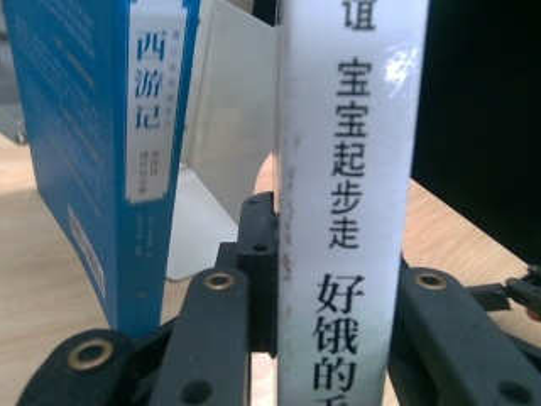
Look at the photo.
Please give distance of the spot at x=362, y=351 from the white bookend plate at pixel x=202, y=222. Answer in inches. Roughly 11.0 inches.
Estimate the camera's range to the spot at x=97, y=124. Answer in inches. It's about 5.9 inches away.
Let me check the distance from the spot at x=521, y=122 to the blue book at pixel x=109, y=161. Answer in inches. 24.9 inches or so.
